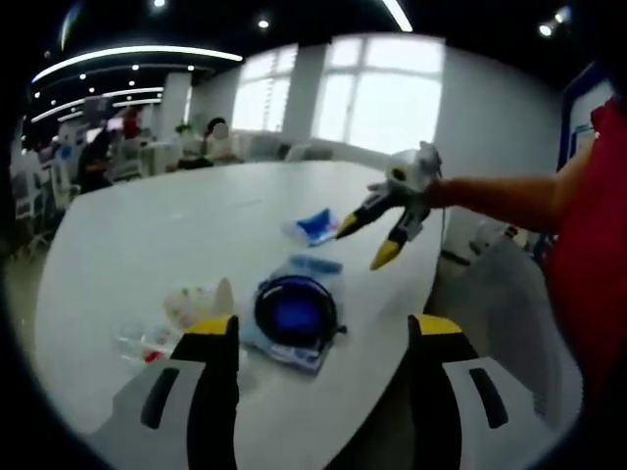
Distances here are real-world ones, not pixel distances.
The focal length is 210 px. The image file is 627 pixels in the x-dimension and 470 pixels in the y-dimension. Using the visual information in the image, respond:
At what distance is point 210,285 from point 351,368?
19.7 cm

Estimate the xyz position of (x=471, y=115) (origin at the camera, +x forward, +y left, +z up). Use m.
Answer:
(1.609, -1.676, 1.286)

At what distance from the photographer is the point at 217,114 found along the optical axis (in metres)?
4.068

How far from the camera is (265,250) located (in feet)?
1.371

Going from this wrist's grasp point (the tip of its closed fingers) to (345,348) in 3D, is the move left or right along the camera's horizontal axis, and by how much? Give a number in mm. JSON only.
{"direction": "right", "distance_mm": 33}

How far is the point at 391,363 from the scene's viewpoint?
22.1 centimetres

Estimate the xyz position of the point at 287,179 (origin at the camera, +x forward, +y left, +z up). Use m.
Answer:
(0.994, 0.169, 0.247)

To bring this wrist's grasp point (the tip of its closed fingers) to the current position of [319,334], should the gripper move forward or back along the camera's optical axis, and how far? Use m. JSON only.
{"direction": "forward", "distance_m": 0.116}

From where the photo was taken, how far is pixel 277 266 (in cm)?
37.6

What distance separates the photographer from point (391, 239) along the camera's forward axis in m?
0.282

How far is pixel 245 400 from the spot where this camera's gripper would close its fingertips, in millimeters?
151

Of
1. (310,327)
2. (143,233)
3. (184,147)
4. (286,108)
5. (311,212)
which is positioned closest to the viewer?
(310,327)

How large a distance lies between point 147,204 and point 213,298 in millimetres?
563

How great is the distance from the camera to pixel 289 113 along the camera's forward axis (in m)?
2.971

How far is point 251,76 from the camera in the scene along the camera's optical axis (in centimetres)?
326.5

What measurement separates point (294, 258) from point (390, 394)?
0.273 m

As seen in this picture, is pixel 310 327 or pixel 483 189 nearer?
pixel 310 327

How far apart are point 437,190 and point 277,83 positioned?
3789mm

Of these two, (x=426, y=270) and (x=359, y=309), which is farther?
(x=426, y=270)

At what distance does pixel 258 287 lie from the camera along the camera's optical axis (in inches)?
12.30

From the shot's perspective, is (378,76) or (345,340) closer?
(345,340)

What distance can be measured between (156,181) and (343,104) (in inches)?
100.45

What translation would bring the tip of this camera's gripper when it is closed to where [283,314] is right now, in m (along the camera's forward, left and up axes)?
(0.140, 0.050, -0.065)

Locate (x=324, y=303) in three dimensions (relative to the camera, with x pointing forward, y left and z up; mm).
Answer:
(287, -4, -105)

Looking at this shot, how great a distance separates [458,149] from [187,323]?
256.2cm

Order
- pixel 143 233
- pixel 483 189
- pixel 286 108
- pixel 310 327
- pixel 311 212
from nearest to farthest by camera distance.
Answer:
pixel 310 327
pixel 483 189
pixel 143 233
pixel 311 212
pixel 286 108

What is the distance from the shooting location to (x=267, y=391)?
169mm
